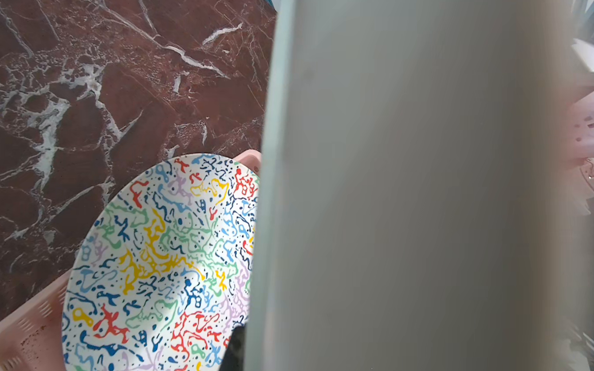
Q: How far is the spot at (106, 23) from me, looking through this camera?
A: It's 39.6 cm away.
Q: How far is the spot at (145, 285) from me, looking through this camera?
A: It's 25.8 cm away.
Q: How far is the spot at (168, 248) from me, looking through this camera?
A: It's 27.5 cm away.
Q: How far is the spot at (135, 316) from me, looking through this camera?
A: It's 25.0 cm away.
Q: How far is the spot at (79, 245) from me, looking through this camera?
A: It's 28.9 cm away.
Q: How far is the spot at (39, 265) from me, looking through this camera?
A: It's 26.3 cm away.
